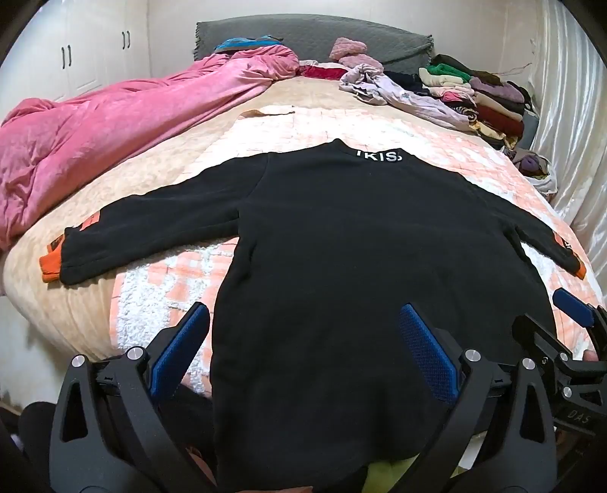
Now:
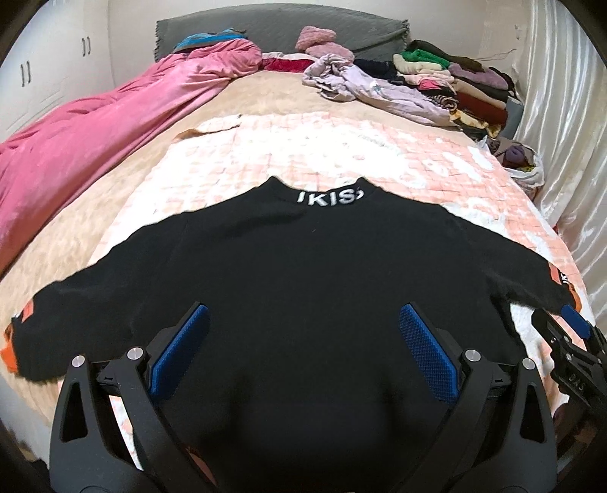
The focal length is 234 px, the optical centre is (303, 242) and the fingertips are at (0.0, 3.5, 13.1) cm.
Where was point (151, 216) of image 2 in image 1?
[238, 155]
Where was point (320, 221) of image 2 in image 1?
[372, 171]
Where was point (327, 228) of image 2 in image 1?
[377, 176]
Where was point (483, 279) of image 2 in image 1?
[495, 219]
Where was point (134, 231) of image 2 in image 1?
[225, 160]
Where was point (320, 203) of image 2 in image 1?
[373, 158]
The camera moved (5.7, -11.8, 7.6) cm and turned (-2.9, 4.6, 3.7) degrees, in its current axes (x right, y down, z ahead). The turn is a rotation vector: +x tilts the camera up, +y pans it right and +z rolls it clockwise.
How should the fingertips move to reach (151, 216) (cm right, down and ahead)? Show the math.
In image 1: (238, 155)
Lens distortion: large, but it mostly cancels out here
With the camera's turn undone = (238, 155) rotated by (2.9, -4.6, -3.7) degrees = (209, 144)
Parallax in y = 144 − 216 = -72 px
Pixels from centre = 144 − 242 = -98 px
Depth = (focal length × move down − pixels from centre × move ahead) ÷ parallax = (234 × (-11.8) − (-98) × 7.6) ÷ (-72) = (-2761.2 − (-744.8)) ÷ (-72) = -2016.4 ÷ (-72) = 28.0 cm
Right of the camera ≈ -21.5 cm
Down from the camera ≈ -3.6 cm
From the fingertips = (right, down, depth) − fingertips = (-21.5, -3.6, 28.0) − (0.0, 3.5, 13.1) = (-21.5, -7.1, 14.9) cm
Between the fingers? no
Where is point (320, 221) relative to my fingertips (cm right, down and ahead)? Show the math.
In image 1: (372, 171)
Lens distortion: too large to triangulate
Depth by eye ≈ 27.4 cm
Right of the camera = (x − centre x) × depth ÷ focal length = (320 − 303) × 27.4 ÷ 234 = 2.0 cm
Down from the camera = (y − centre y) × depth ÷ focal length = (221 − 242) × 27.4 ÷ 234 = -2.5 cm
From the fingertips = (right, down, depth) − fingertips = (2.0, -2.5, 27.4) − (0.0, 3.5, 13.1) = (2.0, -6.0, 14.3) cm
Between the fingers? no
